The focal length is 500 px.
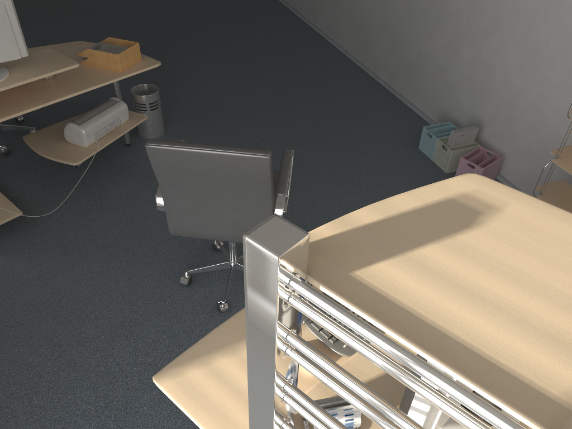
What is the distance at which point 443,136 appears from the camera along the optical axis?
3688mm

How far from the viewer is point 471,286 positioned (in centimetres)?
80

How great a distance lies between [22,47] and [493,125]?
3.08 metres

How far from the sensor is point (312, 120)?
13.8ft

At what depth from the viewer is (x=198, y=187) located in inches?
81.7

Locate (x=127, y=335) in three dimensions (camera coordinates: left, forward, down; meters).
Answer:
(0.79, 2.47, 0.60)

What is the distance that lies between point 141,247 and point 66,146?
3.04 feet

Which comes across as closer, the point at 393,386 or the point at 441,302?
the point at 441,302

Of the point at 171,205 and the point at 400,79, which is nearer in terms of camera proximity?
the point at 171,205

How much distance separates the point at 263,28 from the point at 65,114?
2.72m

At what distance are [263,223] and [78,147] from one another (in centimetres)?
286

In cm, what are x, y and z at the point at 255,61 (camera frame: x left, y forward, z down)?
(32, 513, -159)

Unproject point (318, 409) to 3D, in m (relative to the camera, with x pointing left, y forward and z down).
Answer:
(-0.06, 0.92, 0.36)

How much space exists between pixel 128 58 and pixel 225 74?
1.82 metres

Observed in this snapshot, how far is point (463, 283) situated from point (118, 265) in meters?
2.40

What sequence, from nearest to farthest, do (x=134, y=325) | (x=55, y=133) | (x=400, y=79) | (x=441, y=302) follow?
(x=441, y=302) → (x=134, y=325) → (x=55, y=133) → (x=400, y=79)

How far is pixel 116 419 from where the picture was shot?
2132mm

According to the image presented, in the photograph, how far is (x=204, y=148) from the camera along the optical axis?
1.88 m

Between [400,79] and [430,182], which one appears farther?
[400,79]

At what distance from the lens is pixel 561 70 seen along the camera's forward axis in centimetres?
297

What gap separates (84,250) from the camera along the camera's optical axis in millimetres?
2919

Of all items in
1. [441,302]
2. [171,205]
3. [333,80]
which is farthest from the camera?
[333,80]

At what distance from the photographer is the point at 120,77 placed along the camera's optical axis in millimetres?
3060
